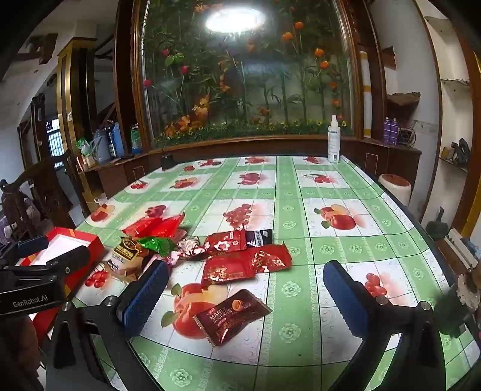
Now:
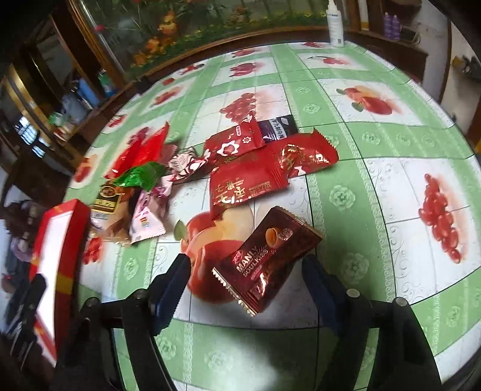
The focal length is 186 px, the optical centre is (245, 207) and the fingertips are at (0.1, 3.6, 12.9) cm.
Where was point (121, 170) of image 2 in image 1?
[141, 233]
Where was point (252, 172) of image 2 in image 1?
[233, 264]
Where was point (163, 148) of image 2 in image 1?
[177, 230]
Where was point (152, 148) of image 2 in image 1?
[169, 228]
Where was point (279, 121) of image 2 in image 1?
[261, 233]
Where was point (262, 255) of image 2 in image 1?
[227, 313]
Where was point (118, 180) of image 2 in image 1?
[140, 240]
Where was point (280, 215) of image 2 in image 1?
[245, 294]
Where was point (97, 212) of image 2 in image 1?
[117, 254]
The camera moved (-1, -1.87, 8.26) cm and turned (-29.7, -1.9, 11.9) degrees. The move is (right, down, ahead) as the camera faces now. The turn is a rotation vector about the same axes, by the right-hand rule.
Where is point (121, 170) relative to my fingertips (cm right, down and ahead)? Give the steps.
Match in image 1: (141, 233)
Lens distortion: too large to triangulate
Depth by eye ~ 19.0 cm
Right of the camera ~ -15.5 cm
Down from the camera ~ -4.6 cm
Offset = (right, down, depth) - fingertips = (-15.5, -4.6, 19.0) - (0.1, 3.6, 12.9) = (-15.6, -8.2, 6.1) cm
Is that point where the fingertips would close? no
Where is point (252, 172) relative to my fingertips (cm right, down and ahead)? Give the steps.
Match in image 1: (233, 264)
Lens distortion: small
Without the rotation = (233, 264) rotated by (29.7, 1.9, -11.9) degrees = (241, 166)
Disparity in x = 241 - 252 = -11 px
Pixels from centre = 241 - 245 = -4 px
Depth = (focal length * move right - pixels from centre * move ahead) / disparity = (186 * (-1) - (-4) * 8.26) / (-11) = (-186 - (-33.04)) / (-11) = -152.96 / (-11) = 13.9 cm
Right of the camera = (x - centre x) * depth / focal length = (252 - 245) * 13.9 / 186 = 0.5 cm
Down from the camera = (y - centre y) * depth / focal length = (172 - 207) * 13.9 / 186 = -2.6 cm
Offset = (right, down, depth) - fingertips = (0.5, -2.6, 13.9) - (0.1, 3.6, 12.9) = (0.4, -6.2, 1.0) cm
Is that point where the fingertips would close? no
